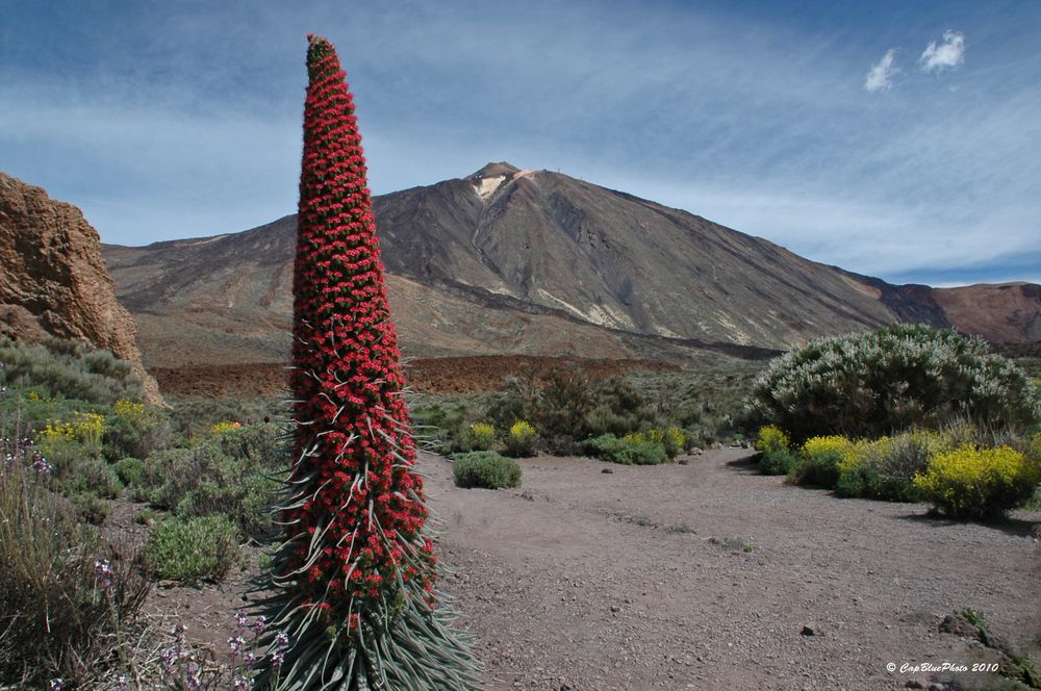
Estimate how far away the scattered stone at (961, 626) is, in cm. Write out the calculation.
Edges: (939, 622), (979, 631)
Physical size: about 23.2 cm
Size in the image = sqrt((979 - 939)^2 + (631 - 622)^2) = 41 px
Focal length: about 690 px
Depth = focal length * physical size / size in the image = 690 * 23.2 / 41 = 390.4 cm
